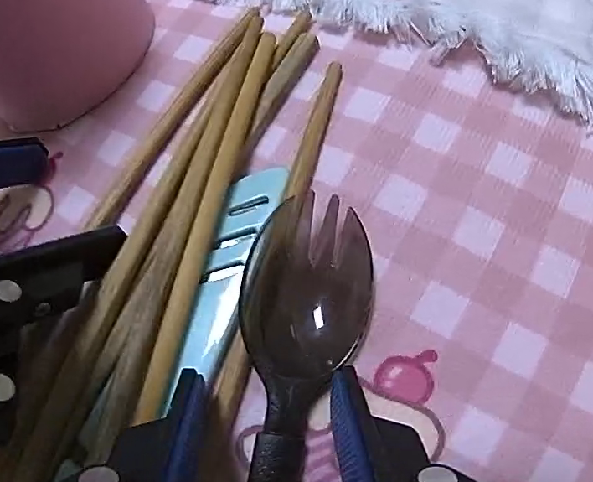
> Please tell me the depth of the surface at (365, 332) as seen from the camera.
133 mm
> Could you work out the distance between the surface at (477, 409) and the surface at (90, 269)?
113 mm
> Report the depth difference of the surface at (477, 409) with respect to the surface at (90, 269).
-22 mm
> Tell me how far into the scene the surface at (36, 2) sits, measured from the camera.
138 mm
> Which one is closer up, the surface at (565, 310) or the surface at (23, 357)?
The surface at (565, 310)
